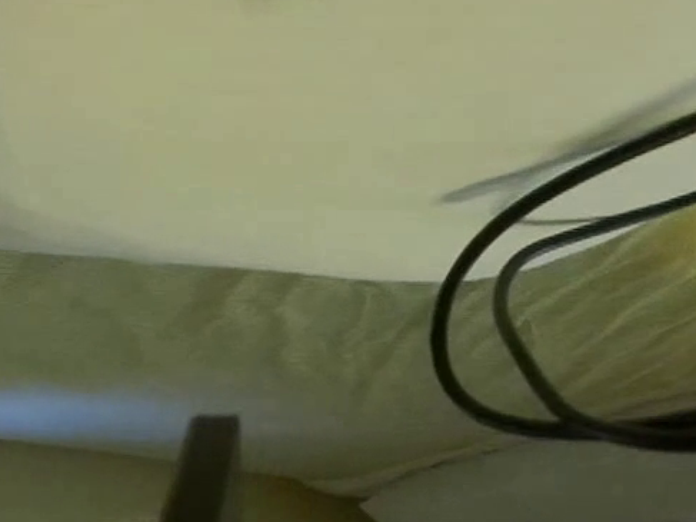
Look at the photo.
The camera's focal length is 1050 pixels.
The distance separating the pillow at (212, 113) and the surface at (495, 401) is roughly 101.0 cm.
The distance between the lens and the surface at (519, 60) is 24.9 cm.
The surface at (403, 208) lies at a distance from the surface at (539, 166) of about 4.7 cm.
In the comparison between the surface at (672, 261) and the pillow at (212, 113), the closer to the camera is the pillow at (212, 113).
